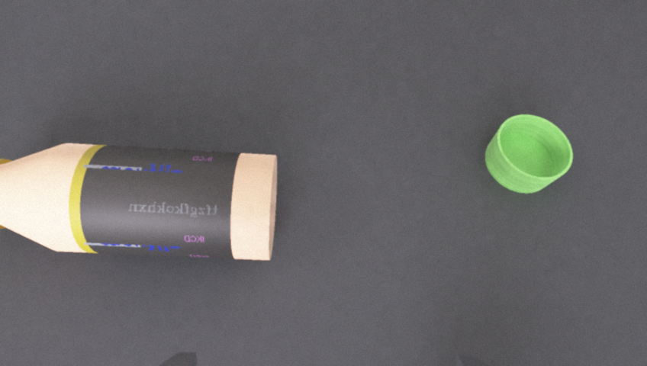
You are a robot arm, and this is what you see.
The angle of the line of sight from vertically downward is 27°.
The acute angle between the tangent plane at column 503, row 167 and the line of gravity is 3°.
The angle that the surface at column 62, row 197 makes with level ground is 24°.
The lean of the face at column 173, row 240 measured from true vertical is 26°.
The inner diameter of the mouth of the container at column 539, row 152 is 4 cm.
